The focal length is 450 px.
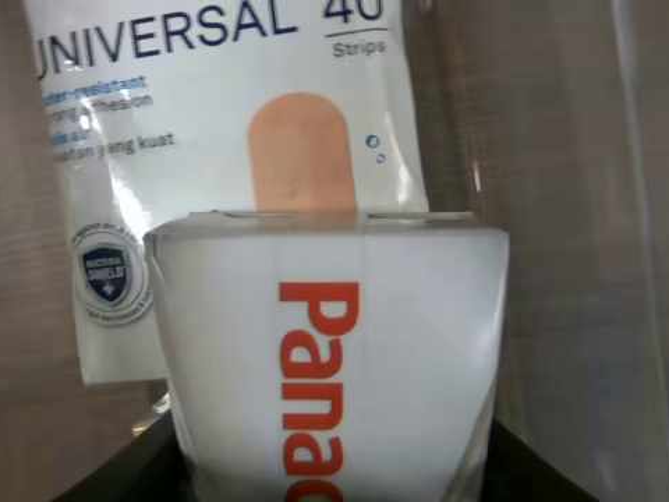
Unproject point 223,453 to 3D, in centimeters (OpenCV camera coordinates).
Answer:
(-1.7, 3.1, 6.8)

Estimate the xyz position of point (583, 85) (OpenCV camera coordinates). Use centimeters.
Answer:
(7.1, -4.7, 12.9)

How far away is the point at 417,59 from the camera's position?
5.12 inches

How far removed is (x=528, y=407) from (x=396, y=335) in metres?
0.095

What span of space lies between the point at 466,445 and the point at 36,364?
0.137 metres

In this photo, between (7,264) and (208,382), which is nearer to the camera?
(208,382)

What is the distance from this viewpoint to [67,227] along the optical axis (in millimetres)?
90

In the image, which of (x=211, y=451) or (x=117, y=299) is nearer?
(x=211, y=451)

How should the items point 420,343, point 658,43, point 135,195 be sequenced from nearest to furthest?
point 420,343, point 135,195, point 658,43

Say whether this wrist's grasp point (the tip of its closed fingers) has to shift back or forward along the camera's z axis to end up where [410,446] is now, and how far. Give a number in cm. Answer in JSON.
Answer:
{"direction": "back", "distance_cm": 2.8}

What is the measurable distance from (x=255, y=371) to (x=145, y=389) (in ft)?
0.308

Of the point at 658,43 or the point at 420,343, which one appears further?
the point at 658,43

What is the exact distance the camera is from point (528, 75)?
0.129m

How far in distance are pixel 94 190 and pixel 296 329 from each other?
51 mm

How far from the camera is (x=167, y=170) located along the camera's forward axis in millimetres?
84

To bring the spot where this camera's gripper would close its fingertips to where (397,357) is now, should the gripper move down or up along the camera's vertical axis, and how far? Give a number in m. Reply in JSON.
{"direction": "up", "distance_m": 0.019}

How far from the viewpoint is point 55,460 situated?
0.145m

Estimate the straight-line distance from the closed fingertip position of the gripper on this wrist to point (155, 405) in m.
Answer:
0.074

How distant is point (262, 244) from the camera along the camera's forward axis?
2.42 inches

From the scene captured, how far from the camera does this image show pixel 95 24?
0.268ft

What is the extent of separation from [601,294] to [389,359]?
0.098m

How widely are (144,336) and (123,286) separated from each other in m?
0.011

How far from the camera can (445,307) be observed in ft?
0.210

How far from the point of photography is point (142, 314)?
8.8cm

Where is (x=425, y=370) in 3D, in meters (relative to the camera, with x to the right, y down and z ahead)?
(0.013, 0.017, 0.065)

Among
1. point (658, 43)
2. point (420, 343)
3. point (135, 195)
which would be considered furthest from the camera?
point (658, 43)

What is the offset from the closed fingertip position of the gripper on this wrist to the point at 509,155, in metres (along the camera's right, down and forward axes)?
(0.052, -0.062, 0.036)
